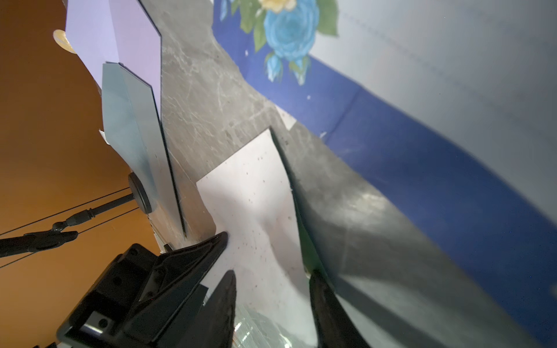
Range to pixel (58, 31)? roughly 22.7 cm
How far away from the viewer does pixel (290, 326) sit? roughly 14.0 cm
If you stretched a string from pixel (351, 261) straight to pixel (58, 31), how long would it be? roughly 36.9 cm
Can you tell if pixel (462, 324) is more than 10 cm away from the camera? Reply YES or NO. NO
